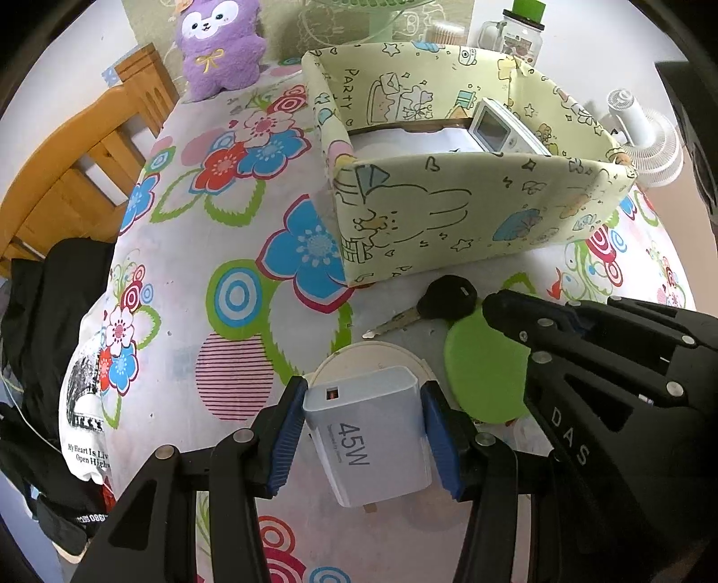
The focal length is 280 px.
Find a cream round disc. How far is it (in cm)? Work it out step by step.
Position in the image: (359, 354)
Edges: (323, 361), (426, 362)
Span in pixels = √((426 - 323)² + (362 - 361)²) = 103 px
Physical span ≈ 5.9 cm
Distance = focal length · physical span / span in pixels = 280 · 5.9 / 103 = 16.0 cm
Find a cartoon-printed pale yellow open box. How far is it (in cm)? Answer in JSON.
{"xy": [471, 215], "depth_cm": 11.7}
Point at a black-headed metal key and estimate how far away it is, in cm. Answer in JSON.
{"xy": [442, 301], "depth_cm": 16.8}
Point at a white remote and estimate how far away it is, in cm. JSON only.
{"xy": [498, 128], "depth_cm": 17.7}
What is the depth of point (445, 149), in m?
0.209
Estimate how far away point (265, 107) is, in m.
0.255
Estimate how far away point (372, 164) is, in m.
0.082
